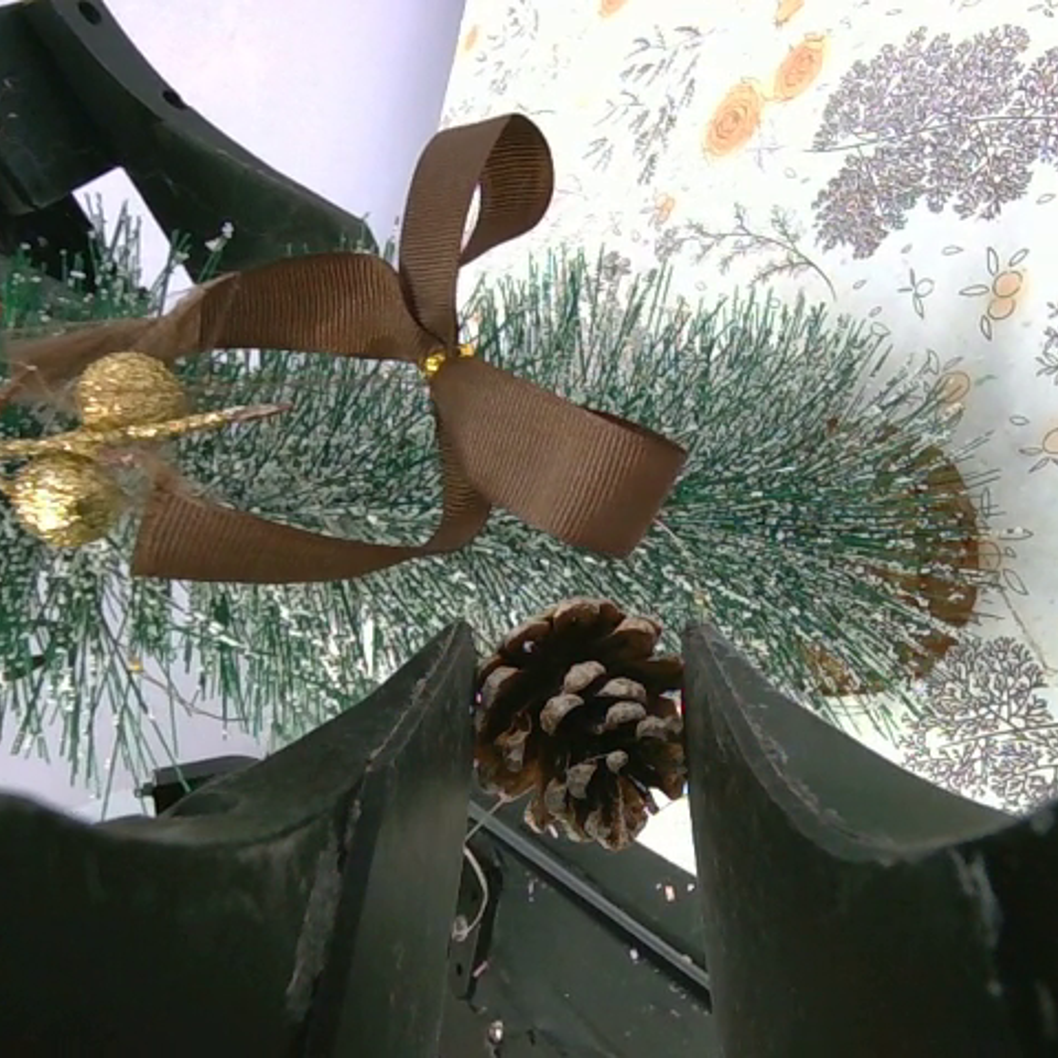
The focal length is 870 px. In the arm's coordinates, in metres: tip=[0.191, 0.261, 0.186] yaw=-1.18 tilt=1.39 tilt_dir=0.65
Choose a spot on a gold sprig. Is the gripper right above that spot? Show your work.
Gold sprig: pixel (80, 433)
Spot straight below the gripper: (573, 650)
Gap right in the picture ≈ -0.008 m
Gap up in the picture ≈ 0.022 m
Picture right, in the arm's axes = (cos(yaw), sin(yaw)) = (cos(-1.18), sin(-1.18)) = (0.381, -0.925)
Picture up, in the arm's axes = (-sin(yaw), cos(yaw)) = (0.925, 0.381)
Move = gap right * picture right + gap up * picture up = -0.008 * (0.381, -0.925) + 0.022 * (0.925, 0.381) = (0.017, 0.016) m
New position = tip + move = (0.191, 0.261) + (0.017, 0.016) = (0.208, 0.277) m
Distance to move = sqrt(0.017^2 + 0.016^2) = 0.023 m
Lined up (within 0.02 m)? 0.023 >= 0.02, so no
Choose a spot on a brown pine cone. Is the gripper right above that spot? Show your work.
Brown pine cone: pixel (578, 717)
Spot straight below the gripper: (573, 650)
Gap right in the picture ≈ 0.005 m
Gap up in the picture ≈ -0.013 m
Picture right, in the arm's axes = (cos(yaw), sin(yaw)) = (cos(-1.18), sin(-1.18)) = (0.381, -0.925)
Picture up, in the arm's axes = (-sin(yaw), cos(yaw)) = (0.925, 0.381)
Move = gap right * picture right + gap up * picture up = 0.005 * (0.381, -0.925) + (-0.013) * (0.925, 0.381) = (-0.010, -0.010) m
New position = tip + move = (0.191, 0.261) + (-0.010, -0.010) = (0.181, 0.251) m
Distance to move = sqrt((-0.010)^2 + (-0.010)^2) = 0.014 m
Lined up (within 0.02 m)? 0.014 < 0.02, so yes
